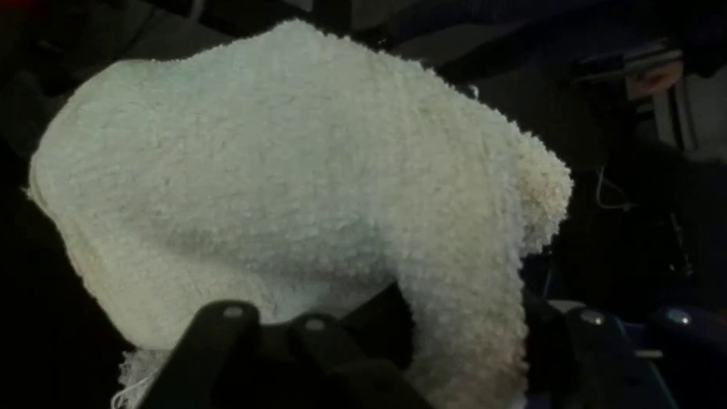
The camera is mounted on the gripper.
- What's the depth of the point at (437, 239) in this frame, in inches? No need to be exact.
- about 5 inches
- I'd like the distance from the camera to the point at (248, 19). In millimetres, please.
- about 369 millimetres
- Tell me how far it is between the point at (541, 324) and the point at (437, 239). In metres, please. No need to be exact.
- about 0.03 metres
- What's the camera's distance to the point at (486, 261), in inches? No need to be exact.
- about 5 inches
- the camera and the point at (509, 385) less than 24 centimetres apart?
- yes
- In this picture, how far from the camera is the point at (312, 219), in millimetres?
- about 135 millimetres
